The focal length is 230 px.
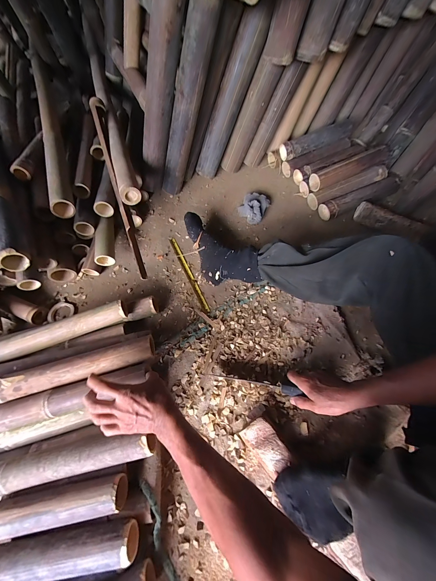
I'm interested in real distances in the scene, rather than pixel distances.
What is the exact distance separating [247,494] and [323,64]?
1.00 metres

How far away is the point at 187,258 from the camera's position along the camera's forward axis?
745 mm

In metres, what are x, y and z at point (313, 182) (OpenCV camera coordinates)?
(0.313, -0.352, 0.753)

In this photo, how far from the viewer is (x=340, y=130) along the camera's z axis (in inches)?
33.03

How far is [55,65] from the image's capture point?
1.05 m

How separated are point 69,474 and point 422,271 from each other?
0.76 metres

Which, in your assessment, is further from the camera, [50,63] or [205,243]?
[50,63]

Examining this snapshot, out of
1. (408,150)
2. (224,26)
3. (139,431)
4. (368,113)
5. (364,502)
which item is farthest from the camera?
(368,113)

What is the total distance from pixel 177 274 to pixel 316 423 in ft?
1.76

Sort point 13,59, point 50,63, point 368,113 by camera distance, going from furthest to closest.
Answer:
point 13,59, point 50,63, point 368,113

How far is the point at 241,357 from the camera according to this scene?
603 millimetres

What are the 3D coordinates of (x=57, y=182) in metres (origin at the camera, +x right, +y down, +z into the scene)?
(-0.430, -0.290, 0.616)

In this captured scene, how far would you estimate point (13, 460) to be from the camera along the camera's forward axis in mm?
461

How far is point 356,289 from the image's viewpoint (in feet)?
1.64

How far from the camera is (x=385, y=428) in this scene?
1.634 feet

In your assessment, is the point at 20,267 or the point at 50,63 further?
the point at 50,63

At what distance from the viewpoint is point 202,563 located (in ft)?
1.44

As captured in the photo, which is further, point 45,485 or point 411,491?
point 45,485

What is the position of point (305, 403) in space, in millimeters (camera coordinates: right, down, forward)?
(186, 242, 493)

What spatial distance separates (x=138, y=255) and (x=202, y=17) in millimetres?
560

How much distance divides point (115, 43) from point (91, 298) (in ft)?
3.30

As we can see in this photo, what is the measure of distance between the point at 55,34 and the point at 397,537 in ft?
5.97

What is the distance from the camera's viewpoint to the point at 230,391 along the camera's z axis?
0.57 metres
